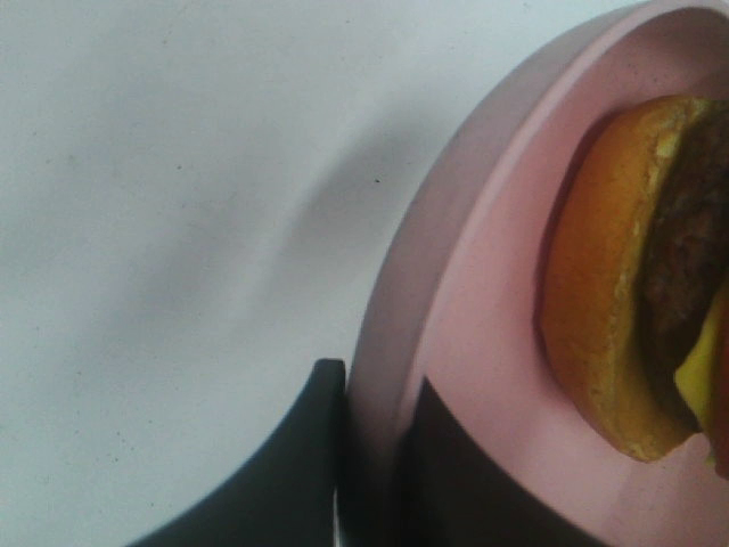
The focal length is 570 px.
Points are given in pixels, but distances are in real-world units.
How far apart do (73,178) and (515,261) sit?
14.3 centimetres

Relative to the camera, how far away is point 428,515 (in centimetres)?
7.3

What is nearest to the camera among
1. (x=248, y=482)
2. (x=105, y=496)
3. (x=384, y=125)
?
(x=248, y=482)

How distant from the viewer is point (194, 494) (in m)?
0.23

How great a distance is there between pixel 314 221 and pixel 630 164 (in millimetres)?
134

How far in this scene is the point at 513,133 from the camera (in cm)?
8.9

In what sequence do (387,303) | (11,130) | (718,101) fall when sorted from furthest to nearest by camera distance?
(11,130), (718,101), (387,303)

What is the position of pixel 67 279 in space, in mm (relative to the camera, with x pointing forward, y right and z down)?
(191, -99, 9)

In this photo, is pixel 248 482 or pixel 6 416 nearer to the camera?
pixel 248 482

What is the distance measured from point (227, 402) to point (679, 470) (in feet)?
0.53

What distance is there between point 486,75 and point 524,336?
0.611ft

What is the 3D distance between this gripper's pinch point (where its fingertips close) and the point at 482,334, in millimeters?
39

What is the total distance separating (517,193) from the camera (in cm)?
14.3

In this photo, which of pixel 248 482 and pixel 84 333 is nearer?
pixel 248 482

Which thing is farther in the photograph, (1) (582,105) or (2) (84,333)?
(2) (84,333)

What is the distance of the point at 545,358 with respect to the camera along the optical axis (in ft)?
0.52

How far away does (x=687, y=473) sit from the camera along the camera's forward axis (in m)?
0.18

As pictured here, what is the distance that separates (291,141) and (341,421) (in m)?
0.16

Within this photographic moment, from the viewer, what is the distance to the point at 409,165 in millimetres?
273

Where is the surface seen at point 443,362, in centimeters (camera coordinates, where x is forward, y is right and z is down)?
(13.4, 1.9, 2.6)

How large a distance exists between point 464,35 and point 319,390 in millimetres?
235

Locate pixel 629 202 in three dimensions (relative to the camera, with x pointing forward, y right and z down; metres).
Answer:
(0.143, 0.066, -0.012)

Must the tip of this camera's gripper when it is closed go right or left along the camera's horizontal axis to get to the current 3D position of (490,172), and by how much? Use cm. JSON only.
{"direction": "right", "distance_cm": 1.9}

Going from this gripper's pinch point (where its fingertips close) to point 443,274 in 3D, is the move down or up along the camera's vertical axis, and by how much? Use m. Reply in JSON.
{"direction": "up", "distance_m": 0.028}

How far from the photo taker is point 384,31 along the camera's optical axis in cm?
25.7

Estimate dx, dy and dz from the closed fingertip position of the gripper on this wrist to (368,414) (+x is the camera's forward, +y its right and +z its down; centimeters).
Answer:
(-2.8, 0.0, -0.5)

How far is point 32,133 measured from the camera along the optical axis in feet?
0.59
